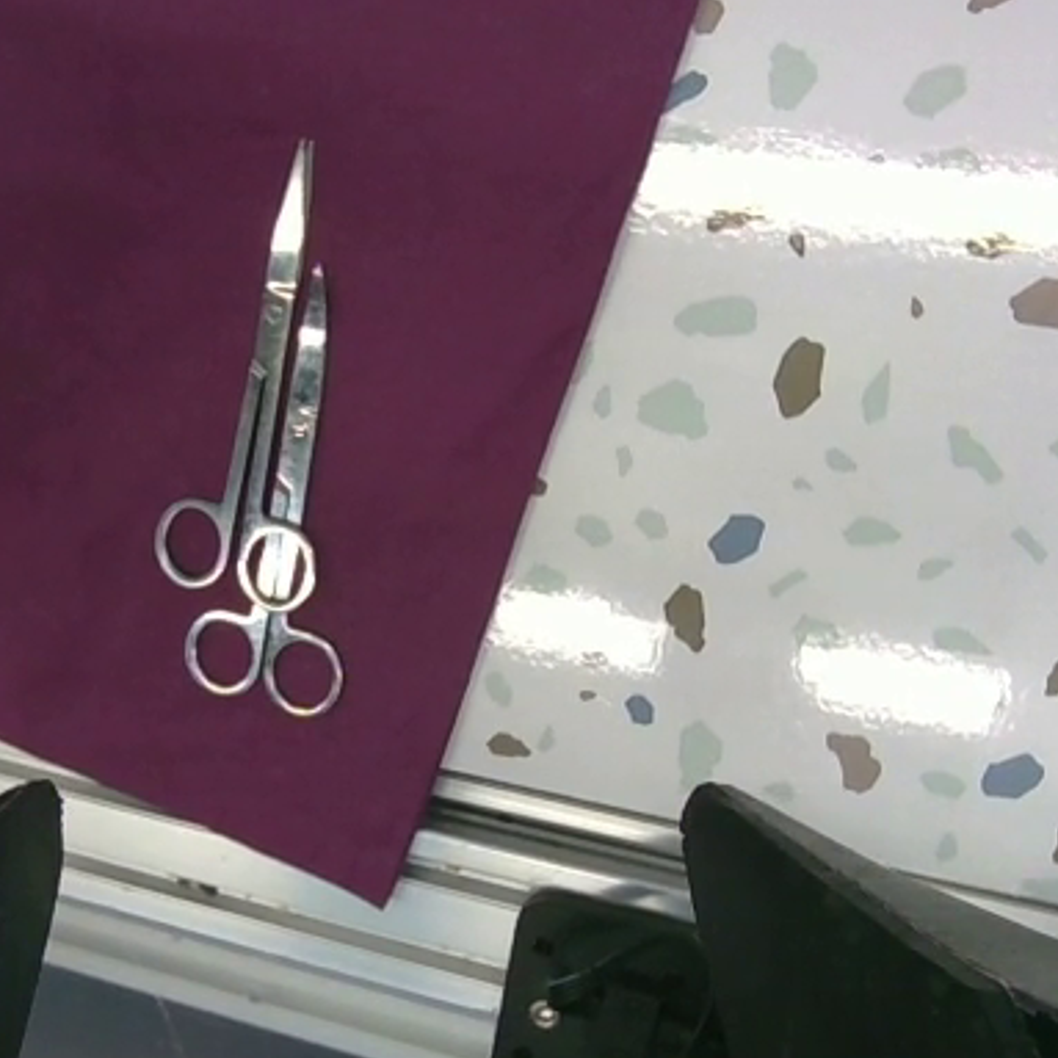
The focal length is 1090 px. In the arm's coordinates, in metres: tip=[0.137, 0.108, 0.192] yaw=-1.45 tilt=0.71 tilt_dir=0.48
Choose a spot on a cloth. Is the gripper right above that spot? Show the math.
Cloth: at (98, 139)
Going straight down, the gripper lands at: (560, 605)
Offset right in the image ≈ -0.142 m
Offset up in the image ≈ 0.137 m
Image right, in the arm's axes = (cos(yaw), sin(yaw)) = (cos(-1.45), sin(-1.45)) = (0.121, -0.993)
Image up, in the arm's axes = (-sin(yaw), cos(yaw)) = (0.993, 0.121)
Move = offset right * image right + offset up * image up = -0.142 * (0.121, -0.993) + 0.137 * (0.993, 0.121) = (0.119, 0.158) m
New position = tip + move = (0.137, 0.108) + (0.119, 0.158) = (0.256, 0.266) m
Length of the move = sqrt(0.119^2 + 0.158^2) = 0.198 m
Lined up (within 0.02 m)? 0.198 >= 0.02, so no
